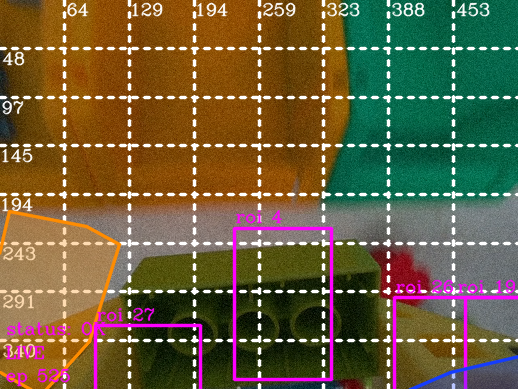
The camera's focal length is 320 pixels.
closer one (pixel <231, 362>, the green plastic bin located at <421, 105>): pixel <231, 362>
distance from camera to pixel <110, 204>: 17.2 cm
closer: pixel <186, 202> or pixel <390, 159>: pixel <186, 202>
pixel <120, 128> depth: 16.9 cm
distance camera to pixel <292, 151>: 20.6 cm
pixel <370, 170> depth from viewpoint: 17.6 cm
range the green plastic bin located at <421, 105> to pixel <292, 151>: 10.6 cm
